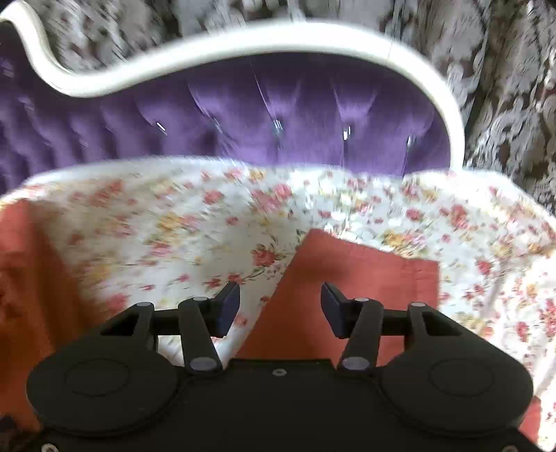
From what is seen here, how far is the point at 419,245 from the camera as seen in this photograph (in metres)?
0.260

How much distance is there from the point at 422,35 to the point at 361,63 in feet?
0.431

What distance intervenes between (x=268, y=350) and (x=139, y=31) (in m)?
0.496

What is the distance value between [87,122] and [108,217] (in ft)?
0.748

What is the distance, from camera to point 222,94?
0.316 meters

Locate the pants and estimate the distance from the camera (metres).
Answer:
(351, 274), 0.235 metres

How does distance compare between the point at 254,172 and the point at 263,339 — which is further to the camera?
the point at 254,172

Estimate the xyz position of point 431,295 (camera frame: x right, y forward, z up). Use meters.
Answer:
(0.142, 0.214, -0.061)

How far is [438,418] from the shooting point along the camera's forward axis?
0.034 m

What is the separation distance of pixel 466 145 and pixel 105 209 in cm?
61.1

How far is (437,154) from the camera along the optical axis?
35.3 centimetres

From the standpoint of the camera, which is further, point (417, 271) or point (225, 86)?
point (225, 86)

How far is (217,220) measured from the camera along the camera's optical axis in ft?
0.930

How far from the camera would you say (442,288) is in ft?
0.718

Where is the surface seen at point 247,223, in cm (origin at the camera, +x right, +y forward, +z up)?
(-3.7, 28.3, 0.9)

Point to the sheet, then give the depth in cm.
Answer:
[195, 222], 28.1 cm

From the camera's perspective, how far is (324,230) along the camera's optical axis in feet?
0.906

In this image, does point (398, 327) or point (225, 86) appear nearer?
point (398, 327)

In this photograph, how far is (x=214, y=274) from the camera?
0.784ft
